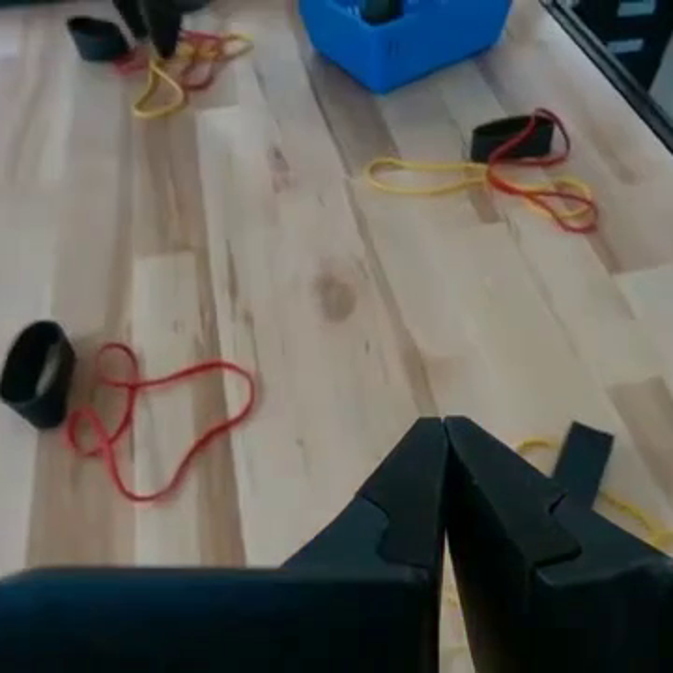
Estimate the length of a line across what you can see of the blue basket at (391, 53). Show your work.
Physical span: about 14.0 cm
Edges: (315, 46), (490, 46)
Span in the image = 490 - 315 = 175 px
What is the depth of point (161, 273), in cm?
34.2
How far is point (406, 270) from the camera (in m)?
0.35
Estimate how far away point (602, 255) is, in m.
0.36
